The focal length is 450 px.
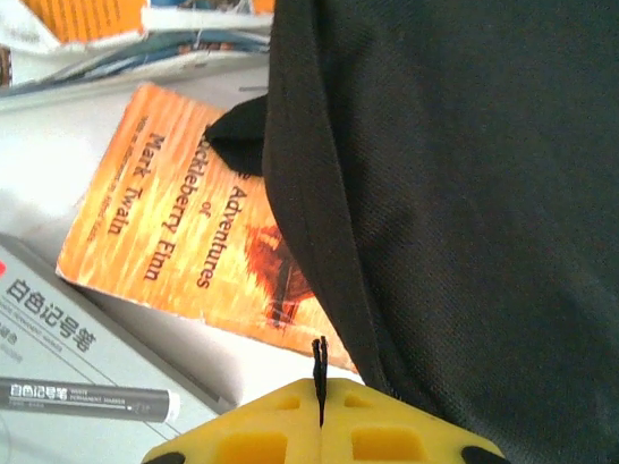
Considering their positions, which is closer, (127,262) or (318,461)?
(318,461)

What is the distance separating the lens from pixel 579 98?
0.602 feet

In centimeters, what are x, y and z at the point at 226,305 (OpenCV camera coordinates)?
(-3.9, 3.5, 21.2)

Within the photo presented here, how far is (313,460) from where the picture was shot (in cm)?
6.1

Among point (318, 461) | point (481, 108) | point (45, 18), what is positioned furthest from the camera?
point (45, 18)

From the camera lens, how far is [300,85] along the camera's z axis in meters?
0.118

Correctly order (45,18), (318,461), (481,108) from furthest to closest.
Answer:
(45,18) → (481,108) → (318,461)

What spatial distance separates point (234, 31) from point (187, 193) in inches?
3.54

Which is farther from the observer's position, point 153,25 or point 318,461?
point 153,25

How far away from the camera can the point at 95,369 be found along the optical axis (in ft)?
0.643

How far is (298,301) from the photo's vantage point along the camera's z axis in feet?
0.707

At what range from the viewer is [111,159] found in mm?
216

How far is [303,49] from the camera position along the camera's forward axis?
11.9 centimetres

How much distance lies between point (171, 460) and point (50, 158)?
21.8cm

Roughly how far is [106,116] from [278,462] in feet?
0.712

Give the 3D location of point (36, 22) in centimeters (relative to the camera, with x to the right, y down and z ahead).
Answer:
(-13.8, -10.6, 22.6)

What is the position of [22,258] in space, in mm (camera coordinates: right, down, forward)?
(-130, 12, 201)

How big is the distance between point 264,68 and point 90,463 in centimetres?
21.0

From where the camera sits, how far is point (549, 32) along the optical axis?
0.595 feet

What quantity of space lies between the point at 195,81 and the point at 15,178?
4.17 inches

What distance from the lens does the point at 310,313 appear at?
8.44 inches

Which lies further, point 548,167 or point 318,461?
point 548,167

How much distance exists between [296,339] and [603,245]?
139mm
